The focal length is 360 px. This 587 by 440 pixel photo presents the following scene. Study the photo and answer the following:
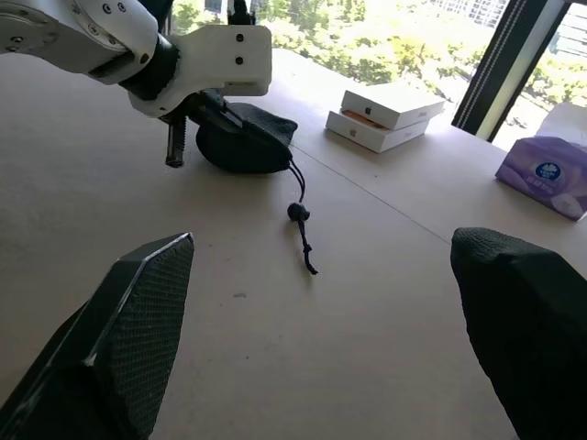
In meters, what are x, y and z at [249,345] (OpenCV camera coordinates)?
(-0.021, 0.070, 0.201)

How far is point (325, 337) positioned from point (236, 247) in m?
0.095

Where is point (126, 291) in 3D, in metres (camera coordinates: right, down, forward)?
(-0.029, 0.013, 0.065)

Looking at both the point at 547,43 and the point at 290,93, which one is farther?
the point at 547,43

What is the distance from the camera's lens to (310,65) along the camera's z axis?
0.773 m

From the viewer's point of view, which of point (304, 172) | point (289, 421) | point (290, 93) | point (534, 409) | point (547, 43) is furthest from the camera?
point (547, 43)

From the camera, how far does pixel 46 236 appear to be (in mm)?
235

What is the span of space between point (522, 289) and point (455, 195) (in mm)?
388

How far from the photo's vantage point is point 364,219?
33.3 cm

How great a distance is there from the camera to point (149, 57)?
240mm

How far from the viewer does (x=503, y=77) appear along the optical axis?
2.347ft

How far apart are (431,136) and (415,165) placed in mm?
137

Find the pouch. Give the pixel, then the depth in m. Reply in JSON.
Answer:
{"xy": [242, 148], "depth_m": 0.328}

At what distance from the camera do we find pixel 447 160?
504 mm

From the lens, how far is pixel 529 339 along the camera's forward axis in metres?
0.064

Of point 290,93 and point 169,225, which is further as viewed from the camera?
point 290,93

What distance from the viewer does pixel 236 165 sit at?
1.111 feet

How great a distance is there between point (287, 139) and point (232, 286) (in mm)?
230
